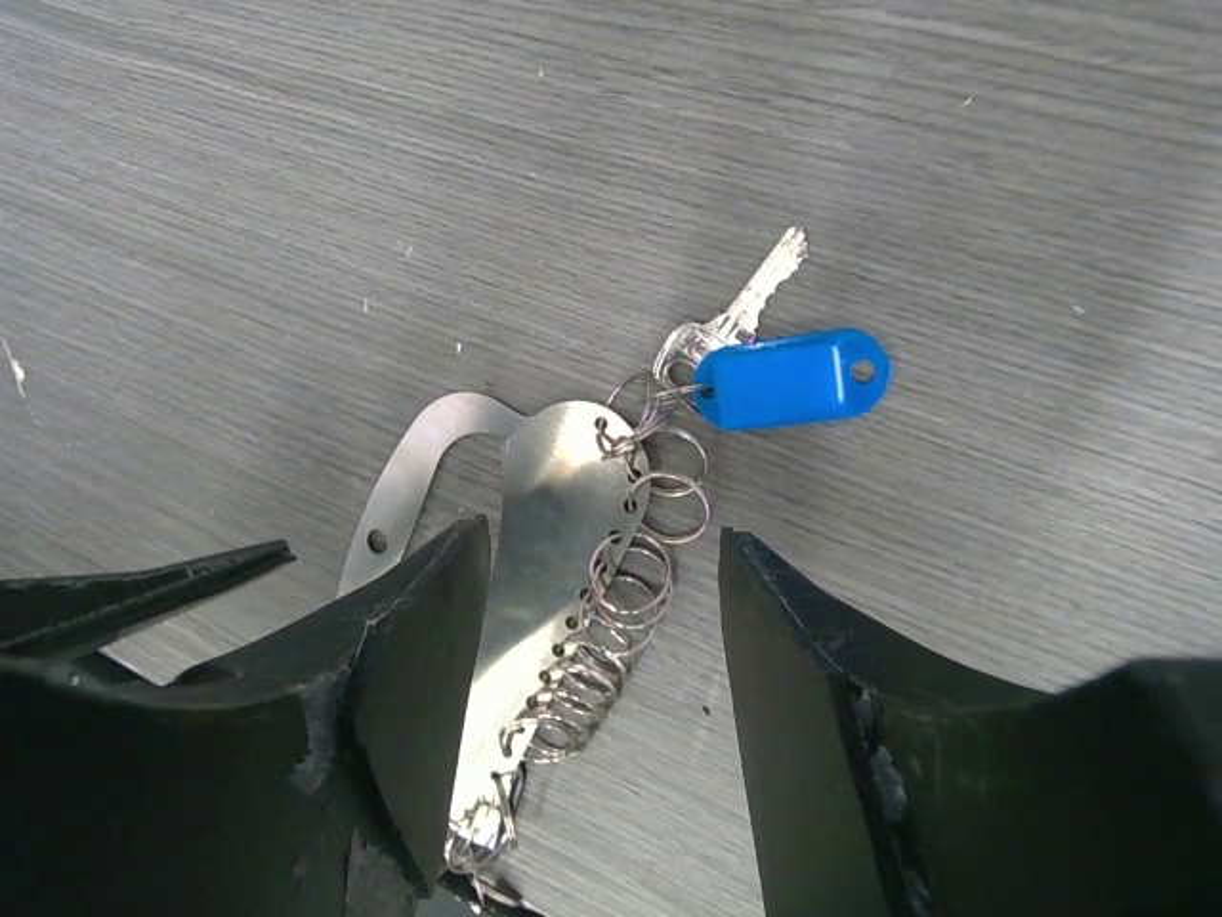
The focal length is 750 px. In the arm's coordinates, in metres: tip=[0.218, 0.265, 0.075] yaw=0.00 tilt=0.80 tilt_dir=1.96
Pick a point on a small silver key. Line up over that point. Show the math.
Small silver key: at (755, 300)
Spot straight below the gripper: (683, 493)
Gap right in the picture ≈ 0.018 m
Gap up in the picture ≈ 0.051 m
Picture right, in the arm's axes = (cos(yaw), sin(yaw)) = (cos(0.00), sin(0.00)) = (1.000, 0.000)
Picture up, in the arm's axes = (-sin(yaw), cos(yaw)) = (0.000, 1.000)
Move = gap right × picture right + gap up × picture up = 0.018 × (1.000, 0.000) + 0.051 × (0.000, 1.000) = (0.018, 0.051) m
New position = tip + move = (0.218, 0.265) + (0.018, 0.051) = (0.236, 0.316) m
Distance to move = √(0.018² + 0.051²) = 0.054 m
Lined up before the move (within 0.02 m)? 0.054 ≥ 0.02, so no
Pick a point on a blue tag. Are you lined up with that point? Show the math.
Blue tag: at (787, 379)
Spot straight below the gripper: (683, 493)
Gap right in the picture ≈ 0.027 m
Gap up in the picture ≈ 0.032 m
Picture right, in the arm's axes = (cos(yaw), sin(yaw)) = (cos(0.00), sin(0.00)) = (1.000, 0.000)
Picture up, in the arm's axes = (-sin(yaw), cos(yaw)) = (0.000, 1.000)
Move = gap right × picture right + gap up × picture up = 0.027 × (1.000, 0.000) + 0.032 × (0.000, 1.000) = (0.027, 0.032) m
New position = tip + move = (0.218, 0.265) + (0.027, 0.032) = (0.245, 0.297) m
Distance to move = √(0.027² + 0.032²) = 0.042 m
Lined up (within 0.02 m)? 0.042 ≥ 0.02, so no
